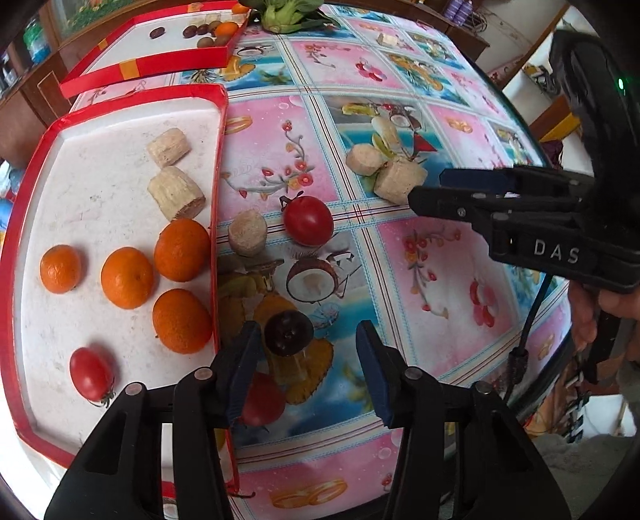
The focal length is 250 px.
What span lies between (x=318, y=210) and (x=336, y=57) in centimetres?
25.9

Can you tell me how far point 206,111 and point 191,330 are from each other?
0.618 ft

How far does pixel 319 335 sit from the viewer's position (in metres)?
0.152

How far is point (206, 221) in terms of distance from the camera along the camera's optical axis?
0.158 m

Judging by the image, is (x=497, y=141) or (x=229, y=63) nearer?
(x=229, y=63)

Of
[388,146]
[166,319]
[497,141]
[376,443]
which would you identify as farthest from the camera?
[497,141]

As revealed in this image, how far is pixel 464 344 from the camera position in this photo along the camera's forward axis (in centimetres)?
16.4

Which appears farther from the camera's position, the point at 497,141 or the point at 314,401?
the point at 497,141

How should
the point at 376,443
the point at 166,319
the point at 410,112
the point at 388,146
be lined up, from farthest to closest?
the point at 410,112
the point at 388,146
the point at 376,443
the point at 166,319

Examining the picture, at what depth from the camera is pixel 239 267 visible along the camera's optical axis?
155 mm

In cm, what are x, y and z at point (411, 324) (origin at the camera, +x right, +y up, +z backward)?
(7.4, -4.5, -16.2)

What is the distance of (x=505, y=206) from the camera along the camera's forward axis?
0.081 m

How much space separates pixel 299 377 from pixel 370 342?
0.070 m

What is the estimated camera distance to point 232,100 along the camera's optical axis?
0.633 ft

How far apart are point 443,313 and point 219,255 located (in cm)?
17.0

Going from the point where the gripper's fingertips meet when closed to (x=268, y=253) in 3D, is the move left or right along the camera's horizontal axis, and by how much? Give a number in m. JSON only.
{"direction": "left", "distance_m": 0.026}

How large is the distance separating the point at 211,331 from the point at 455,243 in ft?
0.658

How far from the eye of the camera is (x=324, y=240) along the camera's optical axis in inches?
5.99

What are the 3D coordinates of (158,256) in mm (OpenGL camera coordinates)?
(-82, 3, -117)

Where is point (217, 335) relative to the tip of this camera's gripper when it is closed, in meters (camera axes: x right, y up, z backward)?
(-0.046, -0.003, 0.014)

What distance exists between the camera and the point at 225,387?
7.1cm

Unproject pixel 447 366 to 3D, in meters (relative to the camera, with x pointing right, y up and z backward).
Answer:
(0.108, -0.081, -0.156)

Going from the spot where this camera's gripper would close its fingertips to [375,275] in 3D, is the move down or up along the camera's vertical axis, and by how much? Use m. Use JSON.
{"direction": "up", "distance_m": 0.025}

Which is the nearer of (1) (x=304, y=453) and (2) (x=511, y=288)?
(1) (x=304, y=453)

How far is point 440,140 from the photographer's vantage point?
225mm

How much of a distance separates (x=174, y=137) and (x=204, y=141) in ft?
0.106

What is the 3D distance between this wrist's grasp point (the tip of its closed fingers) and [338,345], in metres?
0.034
